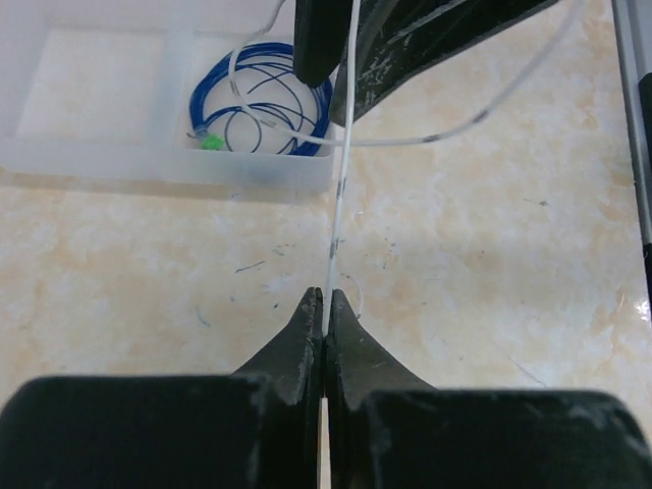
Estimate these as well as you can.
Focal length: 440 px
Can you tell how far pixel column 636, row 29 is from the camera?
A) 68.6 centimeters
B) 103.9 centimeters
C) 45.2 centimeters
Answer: C)
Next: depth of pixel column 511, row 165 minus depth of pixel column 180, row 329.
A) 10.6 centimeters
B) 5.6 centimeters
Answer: B)
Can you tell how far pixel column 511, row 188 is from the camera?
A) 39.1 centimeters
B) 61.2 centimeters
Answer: A)
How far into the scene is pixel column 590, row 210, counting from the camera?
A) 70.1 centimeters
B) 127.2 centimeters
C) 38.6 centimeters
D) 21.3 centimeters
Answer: C)
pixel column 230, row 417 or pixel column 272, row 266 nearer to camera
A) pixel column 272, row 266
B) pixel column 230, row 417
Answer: B)
